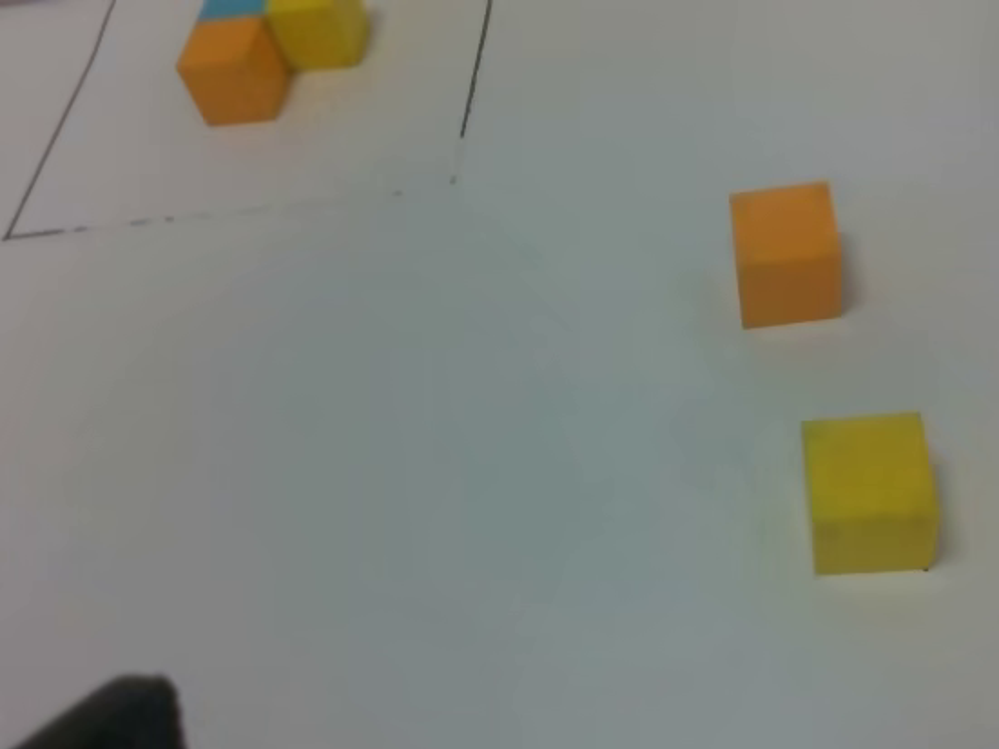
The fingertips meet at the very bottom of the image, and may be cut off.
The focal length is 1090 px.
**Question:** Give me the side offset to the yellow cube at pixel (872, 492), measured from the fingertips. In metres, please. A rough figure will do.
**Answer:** Centering the tool tip on the yellow cube at pixel (872, 492) calls for a sideways translation of 0.09 m to the right.

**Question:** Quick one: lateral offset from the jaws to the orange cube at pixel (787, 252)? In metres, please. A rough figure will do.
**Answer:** The lateral offset of the orange cube at pixel (787, 252) from the gripper fingertips is 0.08 m to the right.

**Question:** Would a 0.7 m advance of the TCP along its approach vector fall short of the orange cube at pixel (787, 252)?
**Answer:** nope

